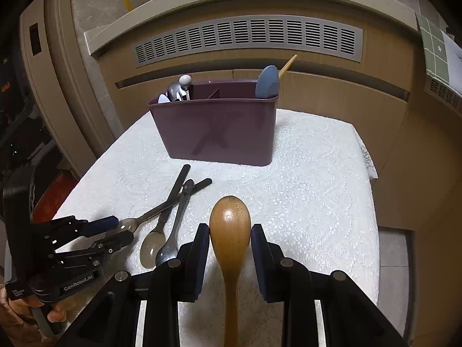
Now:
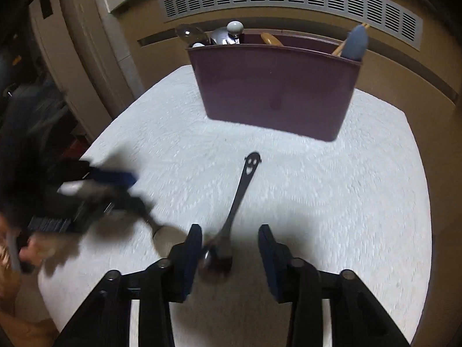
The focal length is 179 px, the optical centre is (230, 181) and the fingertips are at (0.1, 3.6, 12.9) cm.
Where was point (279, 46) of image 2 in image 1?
[210, 100]
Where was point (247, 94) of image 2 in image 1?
[194, 137]
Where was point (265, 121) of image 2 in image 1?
[211, 156]
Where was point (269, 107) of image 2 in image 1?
[213, 145]
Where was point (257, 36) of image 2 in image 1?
[203, 85]
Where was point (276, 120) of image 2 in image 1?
[220, 154]
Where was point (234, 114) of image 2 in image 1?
[189, 153]
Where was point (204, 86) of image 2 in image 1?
[163, 134]
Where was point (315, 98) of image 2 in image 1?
[243, 134]
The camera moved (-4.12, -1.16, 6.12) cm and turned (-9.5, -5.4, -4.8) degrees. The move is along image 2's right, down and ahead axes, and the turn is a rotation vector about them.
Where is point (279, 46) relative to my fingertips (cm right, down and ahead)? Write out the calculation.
Match in image 1: (210, 100)
Lens distortion: too large to triangulate
Depth by eye ≈ 12.0 cm
Right of the camera ≈ 4.3 cm
Down from the camera ≈ -11.9 cm
From the fingertips = (right, down, depth) - fingertips = (4.3, -11.9, 12.0) - (0.1, 3.6, 12.9) = (4.2, -15.5, -0.9) cm
Between the fingers? no
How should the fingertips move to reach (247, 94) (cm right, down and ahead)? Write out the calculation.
Match in image 1: (194, 137)
Lens distortion: too large to triangulate
Depth by eye ≈ 17.9 cm
Right of the camera ≈ 1.9 cm
Down from the camera ≈ -9.6 cm
From the fingertips = (right, down, depth) - fingertips = (1.9, -9.6, 17.9) - (0.1, 3.6, 12.9) = (1.8, -13.2, 5.0) cm
Between the fingers? no
